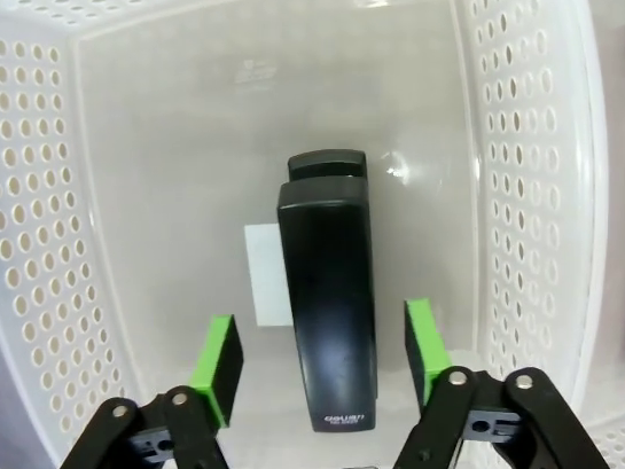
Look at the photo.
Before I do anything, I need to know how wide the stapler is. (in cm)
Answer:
About 2.8 cm
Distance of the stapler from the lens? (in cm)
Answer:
About 13.5 cm
